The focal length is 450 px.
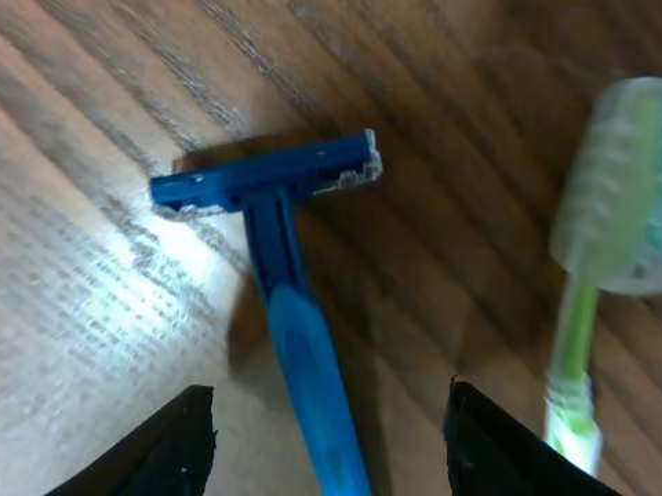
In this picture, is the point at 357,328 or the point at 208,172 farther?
the point at 357,328

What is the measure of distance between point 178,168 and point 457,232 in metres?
0.059

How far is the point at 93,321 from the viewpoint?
10.2 centimetres

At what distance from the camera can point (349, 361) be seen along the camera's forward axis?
0.347 ft

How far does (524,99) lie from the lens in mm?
86

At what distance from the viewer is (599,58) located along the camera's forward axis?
0.083 m

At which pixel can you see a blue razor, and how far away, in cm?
(272,207), 8.1 cm

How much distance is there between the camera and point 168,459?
0.231 ft

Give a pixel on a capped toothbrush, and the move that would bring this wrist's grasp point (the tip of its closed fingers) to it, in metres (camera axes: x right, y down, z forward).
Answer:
(640, 186), offset (0.055, -0.044, -0.019)

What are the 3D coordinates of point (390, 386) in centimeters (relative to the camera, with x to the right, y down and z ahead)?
(1.4, 3.3, 10.8)

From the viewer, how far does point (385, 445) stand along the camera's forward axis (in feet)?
0.375

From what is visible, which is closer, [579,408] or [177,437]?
[177,437]

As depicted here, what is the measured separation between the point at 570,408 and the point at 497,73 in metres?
0.072

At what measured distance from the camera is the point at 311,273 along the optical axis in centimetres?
9.8

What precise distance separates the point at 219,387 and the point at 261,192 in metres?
0.054

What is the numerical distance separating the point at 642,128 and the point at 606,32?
0.068 ft

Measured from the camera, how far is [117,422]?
0.112 meters

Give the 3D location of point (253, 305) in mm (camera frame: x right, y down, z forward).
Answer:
(-18, 13, 101)
